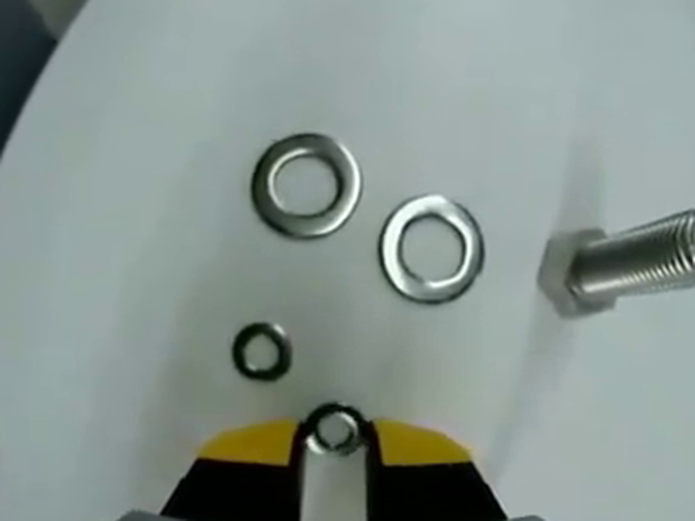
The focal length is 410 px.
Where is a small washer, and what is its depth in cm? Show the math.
Location: (430, 206)
Edge pixels: (384, 226), (478, 273)
Apparent size = √((478 - 384)² + (273 - 226)²) = 105 px
Real size ≈ 3.5 cm
Distance from the camera = focal length × real size / apparent size = 410 × 3.5 / 105 = 13.7 cm
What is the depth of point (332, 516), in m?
0.115
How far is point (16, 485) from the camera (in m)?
0.115
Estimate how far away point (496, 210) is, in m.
0.132
